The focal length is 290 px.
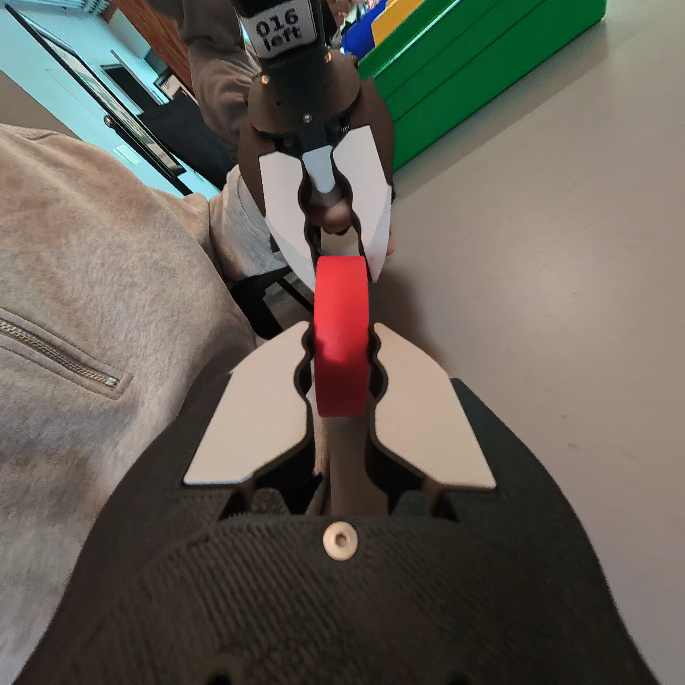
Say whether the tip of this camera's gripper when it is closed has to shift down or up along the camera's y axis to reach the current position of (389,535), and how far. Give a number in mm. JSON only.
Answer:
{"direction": "down", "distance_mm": 41}

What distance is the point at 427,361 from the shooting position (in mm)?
103

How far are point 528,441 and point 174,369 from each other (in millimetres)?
244

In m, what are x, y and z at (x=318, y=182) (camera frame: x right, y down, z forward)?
(-0.017, -0.114, 0.205)

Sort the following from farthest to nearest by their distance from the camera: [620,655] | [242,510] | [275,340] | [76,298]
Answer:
1. [76,298]
2. [275,340]
3. [242,510]
4. [620,655]

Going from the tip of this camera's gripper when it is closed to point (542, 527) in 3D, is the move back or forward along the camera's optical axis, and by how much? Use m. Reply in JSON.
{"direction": "back", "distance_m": 0.089}

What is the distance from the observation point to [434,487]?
64 mm

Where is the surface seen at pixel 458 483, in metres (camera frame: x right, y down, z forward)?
(0.026, 0.032, 0.064)

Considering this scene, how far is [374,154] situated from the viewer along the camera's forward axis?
16.9cm

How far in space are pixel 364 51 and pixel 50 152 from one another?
38.02 inches

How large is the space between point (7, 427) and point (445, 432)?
22.6 cm

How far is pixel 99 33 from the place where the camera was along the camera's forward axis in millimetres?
4021

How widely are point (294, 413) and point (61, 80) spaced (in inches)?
204.82

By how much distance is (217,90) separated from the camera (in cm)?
63.5

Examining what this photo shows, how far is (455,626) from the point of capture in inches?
1.63

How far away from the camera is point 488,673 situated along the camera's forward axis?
0.038 meters

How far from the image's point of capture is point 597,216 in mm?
179

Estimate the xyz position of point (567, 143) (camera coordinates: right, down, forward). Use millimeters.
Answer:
(180, -160, 230)

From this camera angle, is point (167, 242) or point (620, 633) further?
point (167, 242)

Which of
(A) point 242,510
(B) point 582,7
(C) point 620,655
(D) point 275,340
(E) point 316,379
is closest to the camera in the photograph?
(C) point 620,655

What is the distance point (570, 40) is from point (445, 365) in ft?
1.325

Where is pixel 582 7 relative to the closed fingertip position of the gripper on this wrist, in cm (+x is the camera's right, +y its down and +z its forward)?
(24.0, -32.9, 14.2)

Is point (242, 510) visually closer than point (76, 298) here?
Yes

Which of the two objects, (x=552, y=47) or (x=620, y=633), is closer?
(x=620, y=633)

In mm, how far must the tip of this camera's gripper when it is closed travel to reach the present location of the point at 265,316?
323

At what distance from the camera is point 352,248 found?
342 mm

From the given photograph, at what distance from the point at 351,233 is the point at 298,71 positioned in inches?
7.63
